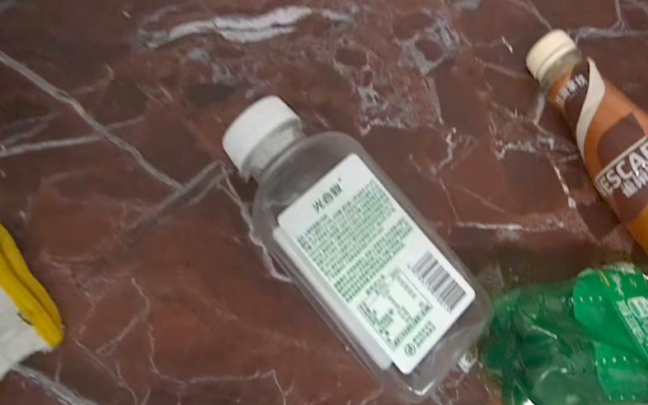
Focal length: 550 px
Give me the depth of the point at column 512, row 212. [cm] No need to be exact.

34 centimetres

Now determine: the point at column 644, row 37 or the point at column 216, row 126, which is farther from the camera?

the point at column 644, row 37

Report the point-to-point distance between the point at column 644, row 37 and the point at column 512, row 212. [cm] No need to be exact.

18 centimetres

